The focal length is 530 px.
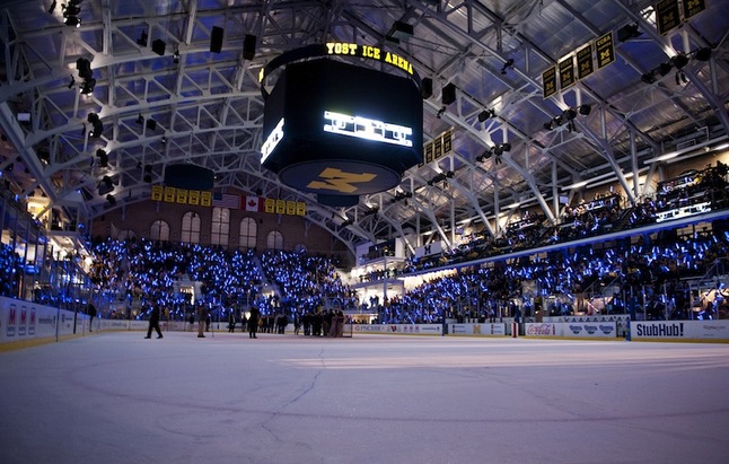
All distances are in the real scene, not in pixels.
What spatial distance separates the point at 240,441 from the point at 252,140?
4239 cm

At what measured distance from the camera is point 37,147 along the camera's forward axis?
32.7 meters

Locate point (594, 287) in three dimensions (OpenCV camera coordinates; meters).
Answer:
(10.59, 2.55, 24.50)

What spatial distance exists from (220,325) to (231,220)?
21.9 meters

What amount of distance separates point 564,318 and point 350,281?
38.0m

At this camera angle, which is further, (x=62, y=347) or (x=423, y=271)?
(x=423, y=271)

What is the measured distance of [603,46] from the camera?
2328 centimetres

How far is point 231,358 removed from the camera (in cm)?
870

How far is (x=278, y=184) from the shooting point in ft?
177

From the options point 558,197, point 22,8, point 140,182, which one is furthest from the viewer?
point 140,182

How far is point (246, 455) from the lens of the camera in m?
2.28

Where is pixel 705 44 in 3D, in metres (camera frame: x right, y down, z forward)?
(15.58, -8.55, 24.23)

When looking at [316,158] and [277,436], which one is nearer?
[277,436]

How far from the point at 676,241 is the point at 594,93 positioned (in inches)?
367

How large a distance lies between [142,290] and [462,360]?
37602 millimetres

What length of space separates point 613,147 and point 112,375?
3519 cm

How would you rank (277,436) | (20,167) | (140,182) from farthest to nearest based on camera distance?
1. (140,182)
2. (20,167)
3. (277,436)

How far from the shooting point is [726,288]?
1758cm

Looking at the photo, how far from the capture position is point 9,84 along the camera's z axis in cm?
2089

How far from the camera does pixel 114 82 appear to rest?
27.5 meters

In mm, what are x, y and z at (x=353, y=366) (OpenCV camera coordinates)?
(-150, 1881, 7438)

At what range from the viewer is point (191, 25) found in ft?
75.6
